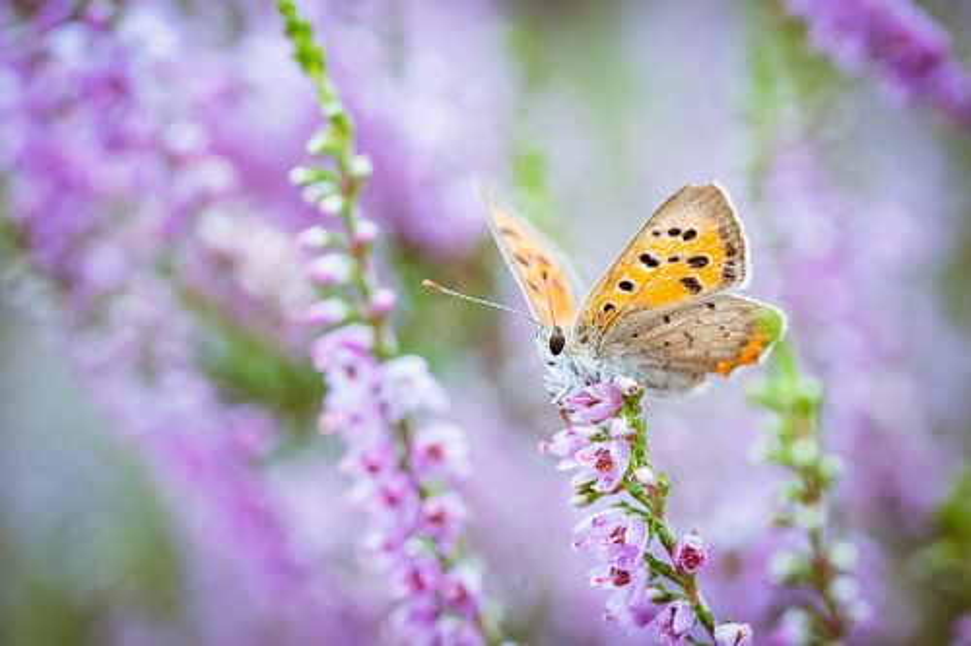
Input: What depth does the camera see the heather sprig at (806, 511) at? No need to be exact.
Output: 5 in from the camera.
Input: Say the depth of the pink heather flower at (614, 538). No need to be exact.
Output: Roughly 4 in.
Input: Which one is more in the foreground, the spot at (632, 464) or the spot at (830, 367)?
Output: That would be the spot at (632, 464).
